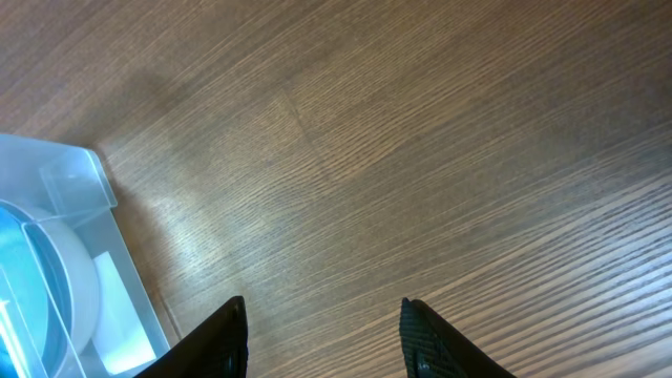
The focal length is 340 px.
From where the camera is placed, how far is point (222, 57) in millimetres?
319

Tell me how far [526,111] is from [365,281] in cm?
19.1

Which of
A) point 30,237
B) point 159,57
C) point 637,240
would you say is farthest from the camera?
point 159,57

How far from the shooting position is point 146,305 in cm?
34.8

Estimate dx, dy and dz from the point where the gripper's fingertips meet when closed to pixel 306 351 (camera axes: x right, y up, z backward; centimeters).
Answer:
(-2.5, -11.7, -22.0)

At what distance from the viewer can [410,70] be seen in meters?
0.283

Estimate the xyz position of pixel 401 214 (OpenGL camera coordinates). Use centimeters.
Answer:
(5.8, -2.3, -29.0)

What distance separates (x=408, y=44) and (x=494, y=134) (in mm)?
102

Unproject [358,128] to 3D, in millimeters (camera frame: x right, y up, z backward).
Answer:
(22, 51, -295)

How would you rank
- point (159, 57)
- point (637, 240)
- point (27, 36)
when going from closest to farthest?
1. point (637, 240)
2. point (159, 57)
3. point (27, 36)

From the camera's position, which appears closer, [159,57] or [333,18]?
[333,18]

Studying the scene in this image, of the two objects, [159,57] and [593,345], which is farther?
[159,57]

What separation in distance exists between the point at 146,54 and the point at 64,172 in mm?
144

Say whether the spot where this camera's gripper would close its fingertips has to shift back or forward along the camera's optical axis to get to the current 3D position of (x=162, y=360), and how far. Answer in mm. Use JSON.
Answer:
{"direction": "back", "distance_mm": 35}

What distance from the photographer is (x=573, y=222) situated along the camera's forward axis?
0.858 ft

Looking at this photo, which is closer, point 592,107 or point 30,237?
point 592,107

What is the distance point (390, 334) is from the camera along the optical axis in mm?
297

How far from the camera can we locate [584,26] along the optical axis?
0.833 feet

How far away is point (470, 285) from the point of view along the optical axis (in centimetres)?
28.0

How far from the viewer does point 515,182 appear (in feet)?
0.884

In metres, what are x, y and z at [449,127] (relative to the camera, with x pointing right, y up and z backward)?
(0.096, 0.049, -0.278)

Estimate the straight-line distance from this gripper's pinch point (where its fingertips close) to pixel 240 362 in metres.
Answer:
0.027

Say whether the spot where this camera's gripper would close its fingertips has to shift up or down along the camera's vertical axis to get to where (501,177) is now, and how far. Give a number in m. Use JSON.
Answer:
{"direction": "up", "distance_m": 0.043}

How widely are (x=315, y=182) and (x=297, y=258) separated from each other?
72 mm

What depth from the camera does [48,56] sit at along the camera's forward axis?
362 mm

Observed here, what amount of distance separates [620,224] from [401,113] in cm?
18.5

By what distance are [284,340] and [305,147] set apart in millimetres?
181
